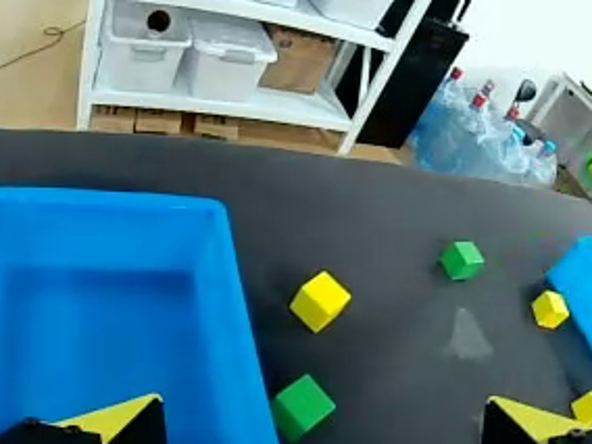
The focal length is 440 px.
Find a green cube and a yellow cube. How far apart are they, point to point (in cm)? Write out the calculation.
Green cube: pixel (299, 405), depth ≈ 26.8 cm
Yellow cube: pixel (324, 297), depth ≈ 33.0 cm
Difference in the image plane ≈ 6.5 cm
Depth difference = 33.0 − 26.8 = 6.2 cm
Total distance = √(difference in the image plane² + depth difference²) = √(6.5² + 6.2²) = 9.0 cm
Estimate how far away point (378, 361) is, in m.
0.347
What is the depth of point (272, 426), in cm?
20.6
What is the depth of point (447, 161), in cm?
194.7
